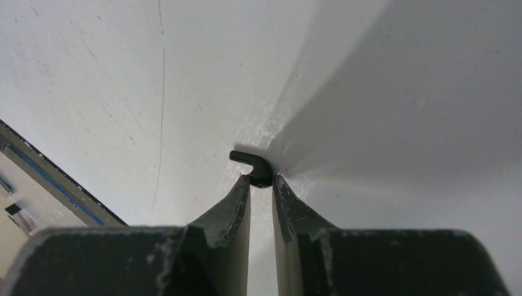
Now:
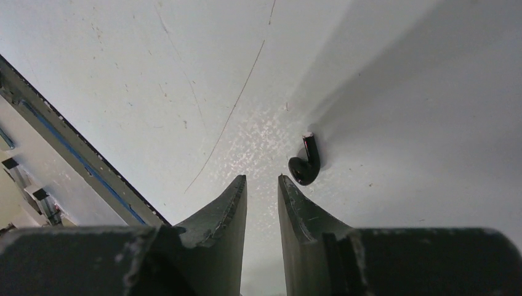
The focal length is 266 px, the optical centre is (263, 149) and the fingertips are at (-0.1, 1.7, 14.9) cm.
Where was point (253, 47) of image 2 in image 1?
[158, 57]
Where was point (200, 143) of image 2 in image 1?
[149, 157]
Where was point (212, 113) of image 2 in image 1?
[148, 125]
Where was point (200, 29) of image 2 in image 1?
[116, 48]
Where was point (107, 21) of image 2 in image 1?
[49, 56]
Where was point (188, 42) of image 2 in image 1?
[111, 62]
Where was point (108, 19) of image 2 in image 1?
[49, 54]
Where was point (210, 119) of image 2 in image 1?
[149, 131]
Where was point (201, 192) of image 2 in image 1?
[165, 207]
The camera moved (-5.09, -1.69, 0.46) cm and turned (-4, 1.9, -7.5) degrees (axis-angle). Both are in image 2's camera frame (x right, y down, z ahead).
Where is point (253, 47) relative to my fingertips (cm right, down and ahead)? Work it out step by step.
In image 1: (158, 57)
Lens distortion: small
Without the rotation = (158, 57) rotated by (4, -1.9, 7.5) degrees = (159, 20)
Parallax in x = 159 - 253 = -94 px
Pixels from centre = 159 - 263 = -104 px
Depth = (focal length · move right - pixels from centre · move ahead) / parallax = (266 · (-5.09) - (-104) · 0.46) / (-94) = (-1353.94 - (-47.84)) / (-94) = -1306.1 / (-94) = 13.9 cm
Right of the camera = (x - centre x) · depth / focal length = (253 - 263) · 13.9 / 266 = -0.5 cm
Down from the camera = (y - centre y) · depth / focal length = (47 - 149) · 13.9 / 266 = -5.3 cm
From the fingertips = (right, down, depth) - fingertips = (-0.5, -5.3, 13.9) - (-0.1, 1.7, 14.9) = (-0.4, -7.0, -1.0) cm
Between the fingers? no
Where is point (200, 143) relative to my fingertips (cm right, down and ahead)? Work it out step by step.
In image 1: (149, 157)
Lens distortion: small
Without the rotation = (149, 157) rotated by (4, -1.9, 7.5) degrees = (139, 123)
Parallax in x = 139 - 200 = -61 px
Pixels from centre = 139 - 263 = -124 px
Depth = (focal length · move right - pixels from centre · move ahead) / parallax = (266 · (-5.09) - (-124) · 0.46) / (-61) = (-1353.94 - (-57.04)) / (-61) = -1296.9 / (-61) = 21.3 cm
Right of the camera = (x - centre x) · depth / focal length = (200 - 263) · 21.3 / 266 = -5.0 cm
Down from the camera = (y - centre y) · depth / focal length = (143 - 149) · 21.3 / 266 = -0.5 cm
From the fingertips = (right, down, depth) - fingertips = (-5.0, -0.5, 21.3) - (-0.1, 1.7, 14.9) = (-4.9, -2.2, 6.4) cm
Between the fingers? no
